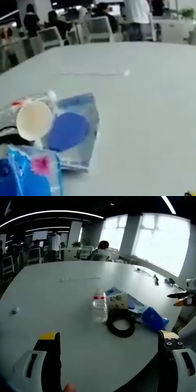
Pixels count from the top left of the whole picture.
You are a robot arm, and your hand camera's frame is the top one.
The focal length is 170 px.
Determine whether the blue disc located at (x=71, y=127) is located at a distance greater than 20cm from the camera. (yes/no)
yes
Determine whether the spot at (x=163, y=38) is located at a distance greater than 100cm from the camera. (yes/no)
yes
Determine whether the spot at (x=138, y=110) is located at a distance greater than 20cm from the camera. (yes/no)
yes
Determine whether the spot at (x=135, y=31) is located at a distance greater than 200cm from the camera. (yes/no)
yes
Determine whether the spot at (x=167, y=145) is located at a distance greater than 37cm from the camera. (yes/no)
no
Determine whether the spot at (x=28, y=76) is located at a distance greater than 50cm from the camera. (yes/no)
yes
